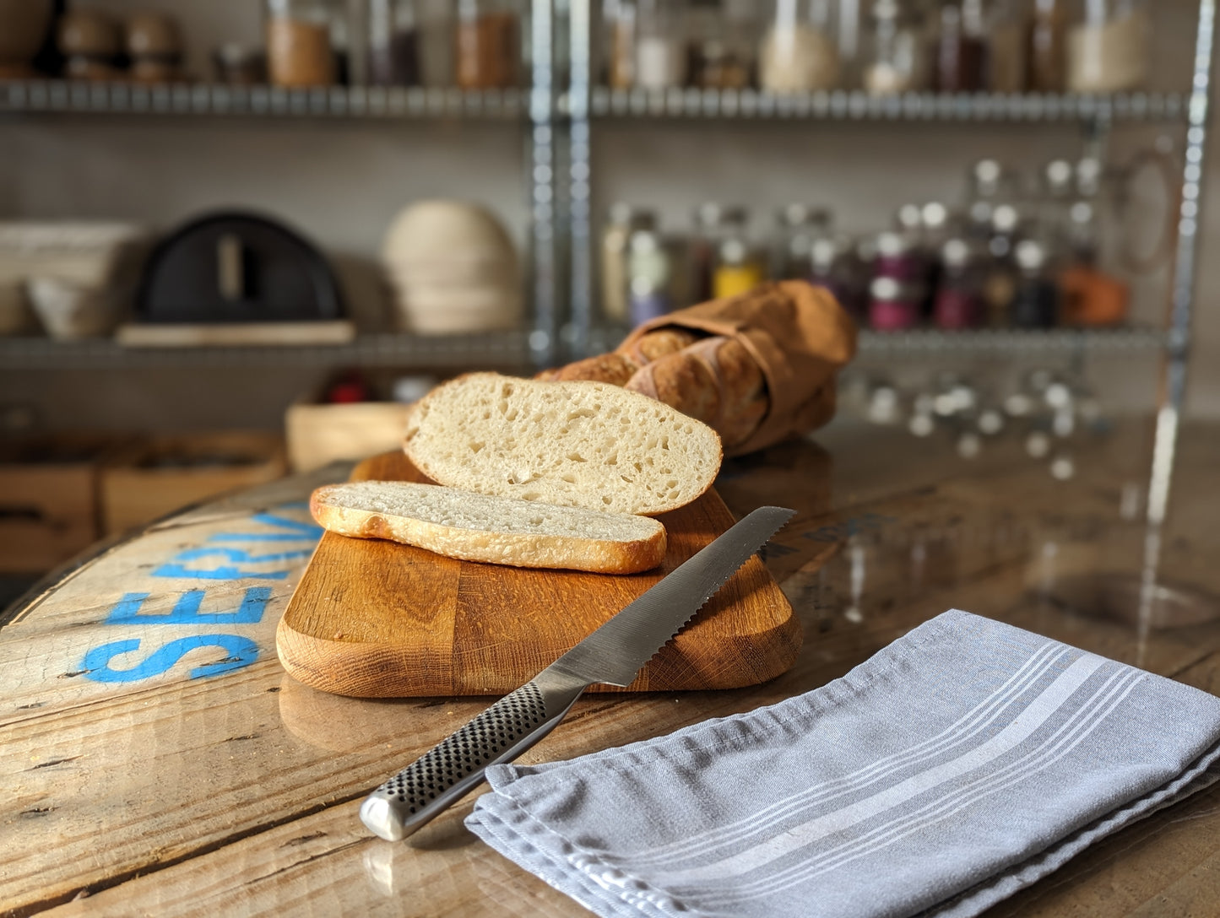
Prompt: Which is closer: the bread knife, the wrapped baguette at (737, 364)?
Response: The bread knife

Prompt: quick check: the brown paper wrapping or the surface at (675, 455) closer to cam?
Response: The surface at (675, 455)

Prompt: Tell which is farther away: the slice of sourdough bread at (490, 526) or the surface at (957, 758).
Response: The slice of sourdough bread at (490, 526)

Prompt: Estimate depth: the surface at (736, 777).
Response: 0.733 m

